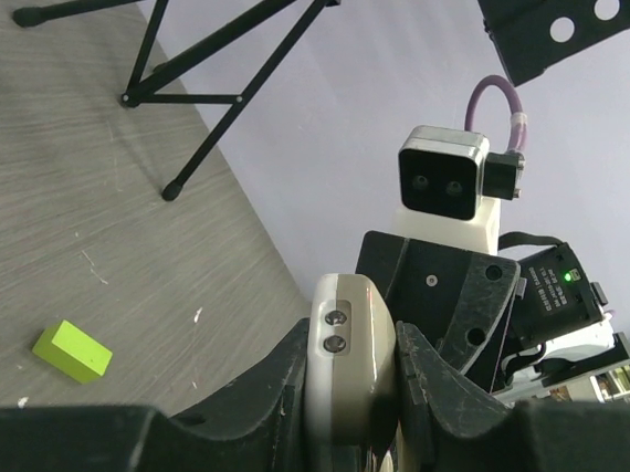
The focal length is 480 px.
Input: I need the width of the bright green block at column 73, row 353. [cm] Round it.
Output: approx. 3 cm
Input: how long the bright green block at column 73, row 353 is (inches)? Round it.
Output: approx. 2 in
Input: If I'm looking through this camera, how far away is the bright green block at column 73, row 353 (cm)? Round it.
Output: approx. 38 cm
